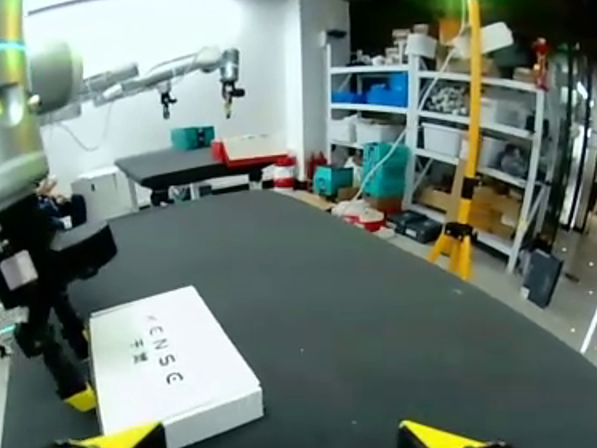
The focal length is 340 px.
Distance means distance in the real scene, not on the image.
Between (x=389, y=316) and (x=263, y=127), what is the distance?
353.5cm

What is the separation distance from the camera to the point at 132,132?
292.2cm

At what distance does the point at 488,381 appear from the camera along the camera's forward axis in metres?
0.306

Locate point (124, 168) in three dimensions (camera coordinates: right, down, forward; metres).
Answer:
(-1.021, -0.375, 1.803)

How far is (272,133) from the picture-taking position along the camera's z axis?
3.800 metres

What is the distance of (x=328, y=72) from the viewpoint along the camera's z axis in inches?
139.15

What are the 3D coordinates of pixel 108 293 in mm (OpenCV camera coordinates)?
(-309, 101, 473)

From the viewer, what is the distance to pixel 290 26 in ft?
11.067

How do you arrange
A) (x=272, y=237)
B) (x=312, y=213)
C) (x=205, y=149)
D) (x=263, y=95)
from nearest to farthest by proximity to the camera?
1. (x=272, y=237)
2. (x=312, y=213)
3. (x=205, y=149)
4. (x=263, y=95)

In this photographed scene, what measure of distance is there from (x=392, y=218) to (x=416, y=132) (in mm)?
820

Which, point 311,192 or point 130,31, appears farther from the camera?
point 311,192

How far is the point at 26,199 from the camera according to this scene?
0.650 feet

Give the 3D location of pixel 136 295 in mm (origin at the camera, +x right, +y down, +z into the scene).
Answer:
(-252, 103, 471)

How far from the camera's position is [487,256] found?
95.35 inches

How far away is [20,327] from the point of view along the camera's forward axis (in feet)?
0.586

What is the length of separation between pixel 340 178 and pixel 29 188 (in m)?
3.013

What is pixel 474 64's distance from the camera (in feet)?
3.081

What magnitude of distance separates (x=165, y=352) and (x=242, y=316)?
14.8cm

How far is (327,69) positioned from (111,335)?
149.11 inches

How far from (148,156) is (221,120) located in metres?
1.404

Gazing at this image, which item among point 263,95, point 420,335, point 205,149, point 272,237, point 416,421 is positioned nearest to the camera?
point 416,421

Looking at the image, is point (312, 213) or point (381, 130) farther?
point (381, 130)
